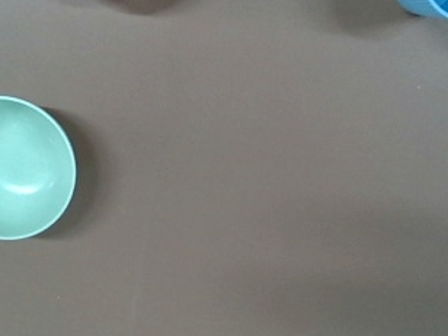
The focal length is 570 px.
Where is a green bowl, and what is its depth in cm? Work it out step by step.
Location: (3, 162)
Edge pixels: (2, 96), (2, 239)
Size in the image = 239 - 96 = 143 px
Real size: about 13.5 cm
Depth = focal length * real size / size in the image = 570 * 13.5 / 143 = 53.8 cm
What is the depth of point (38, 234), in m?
0.584
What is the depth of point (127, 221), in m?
0.578
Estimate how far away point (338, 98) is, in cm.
54.7
